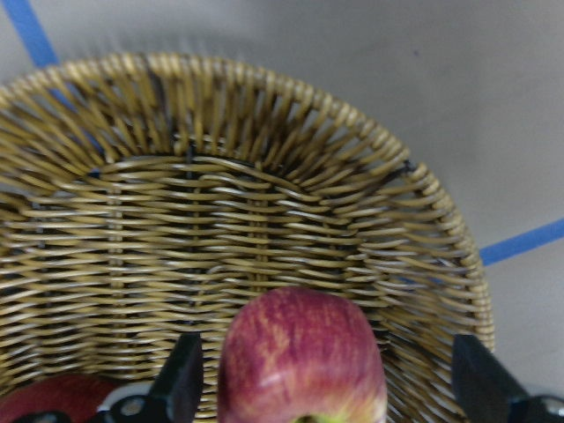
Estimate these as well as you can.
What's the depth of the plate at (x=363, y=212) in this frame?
no plate in view
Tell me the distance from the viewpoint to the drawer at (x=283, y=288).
not in this picture
From where this photo was taken, how far away is the apple at (x=302, y=361)?
148 mm
